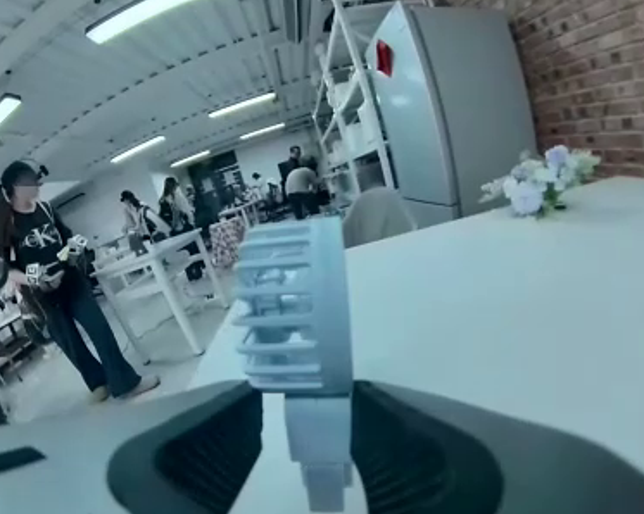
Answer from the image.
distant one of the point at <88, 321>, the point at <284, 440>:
the point at <88, 321>
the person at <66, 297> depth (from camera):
1.241 m
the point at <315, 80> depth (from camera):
3.020 m
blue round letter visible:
no
